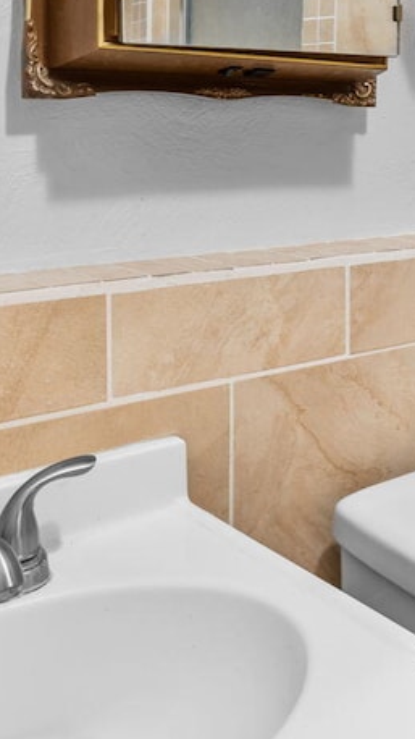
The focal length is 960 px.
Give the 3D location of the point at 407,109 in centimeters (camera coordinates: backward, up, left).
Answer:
(-121, 34, -26)

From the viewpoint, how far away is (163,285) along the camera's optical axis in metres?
0.95

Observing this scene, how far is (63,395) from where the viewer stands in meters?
0.92

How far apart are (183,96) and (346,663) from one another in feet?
2.00

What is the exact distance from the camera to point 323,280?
105cm

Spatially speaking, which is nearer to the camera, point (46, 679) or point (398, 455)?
point (46, 679)

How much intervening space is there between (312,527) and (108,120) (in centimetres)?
50

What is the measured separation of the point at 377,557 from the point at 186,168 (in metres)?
0.46

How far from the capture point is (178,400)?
98cm

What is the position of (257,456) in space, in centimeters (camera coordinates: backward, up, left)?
(-105, -9, -6)

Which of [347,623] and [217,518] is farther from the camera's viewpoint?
[217,518]

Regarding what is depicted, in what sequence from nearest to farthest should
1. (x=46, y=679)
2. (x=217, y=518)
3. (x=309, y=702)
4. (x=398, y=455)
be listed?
1. (x=309, y=702)
2. (x=46, y=679)
3. (x=217, y=518)
4. (x=398, y=455)

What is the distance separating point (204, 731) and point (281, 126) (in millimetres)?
653

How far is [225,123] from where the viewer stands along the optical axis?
3.45ft

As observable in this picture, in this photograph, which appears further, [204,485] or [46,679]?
[204,485]

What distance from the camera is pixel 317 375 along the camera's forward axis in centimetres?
107

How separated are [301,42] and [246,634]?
24.2 inches

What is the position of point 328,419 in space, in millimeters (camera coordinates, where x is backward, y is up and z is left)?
(-1088, -55, -139)

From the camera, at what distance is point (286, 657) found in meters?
0.73

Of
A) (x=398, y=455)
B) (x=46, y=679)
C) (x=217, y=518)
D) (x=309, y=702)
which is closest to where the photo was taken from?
(x=309, y=702)

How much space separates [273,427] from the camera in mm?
1050

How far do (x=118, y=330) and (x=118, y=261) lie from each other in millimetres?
108

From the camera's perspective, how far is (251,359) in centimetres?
102
